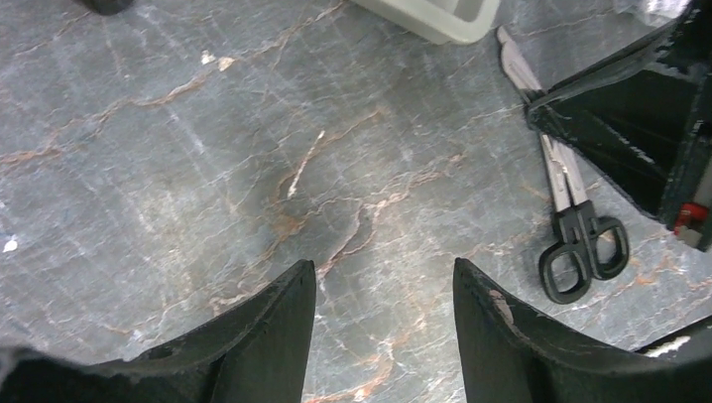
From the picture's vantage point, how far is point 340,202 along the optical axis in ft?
0.655

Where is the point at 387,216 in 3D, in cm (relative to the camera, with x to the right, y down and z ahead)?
(1.5, 0.7, 20.5)

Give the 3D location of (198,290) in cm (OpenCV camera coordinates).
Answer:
(-6.8, 3.9, 19.1)

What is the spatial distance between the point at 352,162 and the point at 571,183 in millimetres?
118

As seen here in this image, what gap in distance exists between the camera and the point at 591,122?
17.3 centimetres

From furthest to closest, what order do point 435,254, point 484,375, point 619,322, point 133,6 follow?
point 619,322, point 435,254, point 133,6, point 484,375

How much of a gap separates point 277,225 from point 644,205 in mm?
154

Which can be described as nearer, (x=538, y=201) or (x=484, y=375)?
(x=484, y=375)

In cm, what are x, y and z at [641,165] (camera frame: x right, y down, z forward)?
(11.4, -1.5, 16.3)

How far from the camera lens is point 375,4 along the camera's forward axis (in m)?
0.185

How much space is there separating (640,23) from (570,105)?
0.313ft

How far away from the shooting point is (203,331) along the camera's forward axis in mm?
90

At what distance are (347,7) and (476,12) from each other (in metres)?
0.057

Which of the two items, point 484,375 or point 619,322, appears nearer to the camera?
point 484,375

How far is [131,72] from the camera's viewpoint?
180 millimetres

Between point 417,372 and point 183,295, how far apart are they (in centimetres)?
11.9

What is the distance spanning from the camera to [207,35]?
184 millimetres

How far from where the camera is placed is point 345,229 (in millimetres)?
201

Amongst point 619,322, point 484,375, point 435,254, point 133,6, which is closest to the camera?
point 484,375

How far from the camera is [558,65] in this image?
21.5cm

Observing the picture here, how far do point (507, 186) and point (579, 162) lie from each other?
45mm

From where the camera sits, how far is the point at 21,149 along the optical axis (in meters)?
0.175
